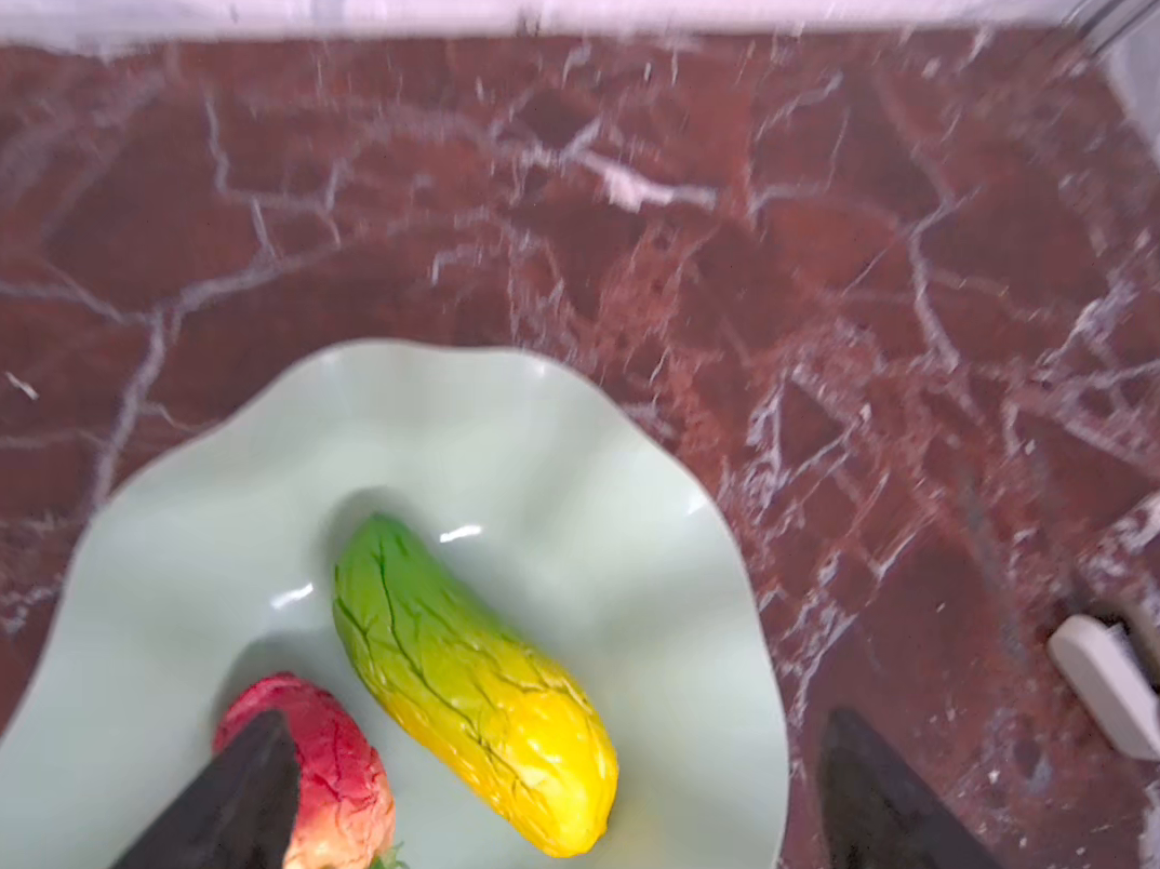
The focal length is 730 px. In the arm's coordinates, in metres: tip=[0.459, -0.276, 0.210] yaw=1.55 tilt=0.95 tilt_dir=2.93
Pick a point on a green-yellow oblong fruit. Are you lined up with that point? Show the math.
Green-yellow oblong fruit: at (491, 706)
Going straight down, the gripper lands at: (417, 740)
Error right in the picture: about 0.021 m
Error up in the picture: about 0.009 m
Picture right, in the arm's axes = (cos(yaw), sin(yaw)) = (cos(1.55), sin(1.55)) = (0.021, 1.000)
Picture up, in the arm's axes = (-sin(yaw), cos(yaw)) = (-1.000, 0.021)
Move = error right * picture right + error up * picture up = 0.021 * (0.021, 1.000) + 0.009 * (-1.000, 0.021) = (-0.009, 0.021) m
Goal = tip + move = (0.459, -0.276) + (-0.009, 0.021) = (0.450, -0.255) m
Length of the move = sqrt((-0.009)^2 + 0.021^2) = 0.023 m
Lined up (within 0.02 m)? 0.023 >= 0.02, so no
